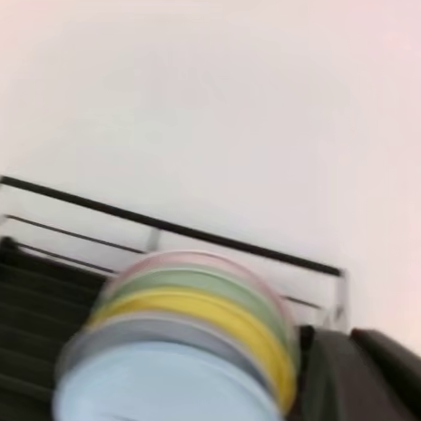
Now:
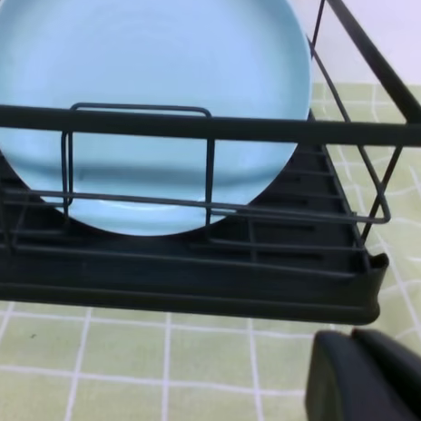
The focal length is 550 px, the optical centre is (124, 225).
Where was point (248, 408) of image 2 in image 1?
out of view
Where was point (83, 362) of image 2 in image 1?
out of view
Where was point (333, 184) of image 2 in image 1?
out of view
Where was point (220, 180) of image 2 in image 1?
out of view
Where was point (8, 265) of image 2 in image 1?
out of view
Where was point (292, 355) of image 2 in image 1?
out of view
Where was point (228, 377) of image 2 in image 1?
out of view
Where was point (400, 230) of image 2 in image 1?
out of view
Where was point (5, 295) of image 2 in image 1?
out of view
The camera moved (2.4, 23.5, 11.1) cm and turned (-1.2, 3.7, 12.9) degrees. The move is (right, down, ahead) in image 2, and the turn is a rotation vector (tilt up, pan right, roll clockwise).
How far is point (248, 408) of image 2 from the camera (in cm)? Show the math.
In image 1: out of view, so can't triangulate
Estimated depth ≈ 27.5 cm
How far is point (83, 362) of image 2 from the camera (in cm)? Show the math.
In image 1: out of view, so can't triangulate
Estimated depth ≈ 29.2 cm
